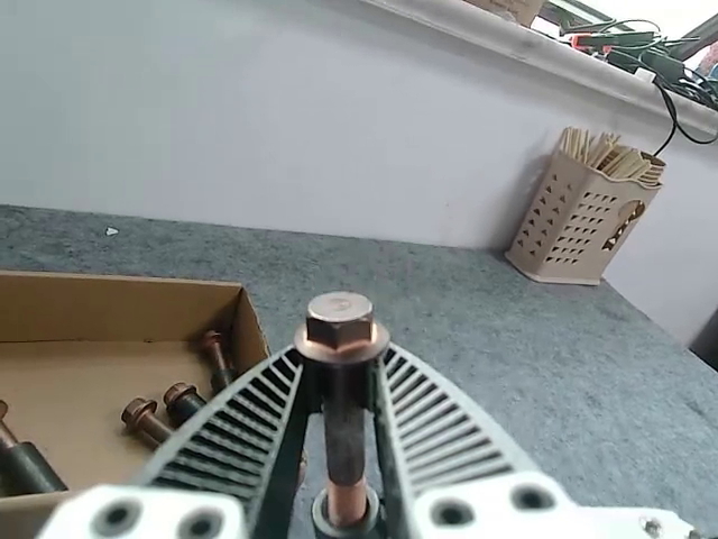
more distant of pixel (268, 42) / pixel (385, 121) = pixel (385, 121)
straight-line distance pixel (469, 117) to pixel (385, 121) (mm) = 103
pixel (701, 89) to pixel (680, 428) straight line (mm) = 453
